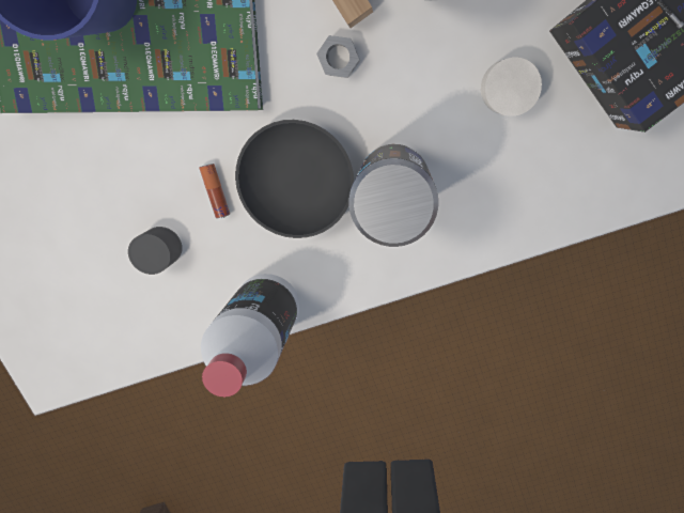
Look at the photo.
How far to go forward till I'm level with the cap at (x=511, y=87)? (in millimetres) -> I'd say 365 mm.
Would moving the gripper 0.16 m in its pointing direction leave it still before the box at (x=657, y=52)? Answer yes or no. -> Yes.
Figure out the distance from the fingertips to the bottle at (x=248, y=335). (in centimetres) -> Looks like 31.5 cm.
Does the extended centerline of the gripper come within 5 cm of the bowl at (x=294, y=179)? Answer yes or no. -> No.
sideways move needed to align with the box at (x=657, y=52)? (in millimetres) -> 215 mm right, approximately.
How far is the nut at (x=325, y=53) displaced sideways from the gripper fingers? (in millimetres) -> About 46 mm left, I think.
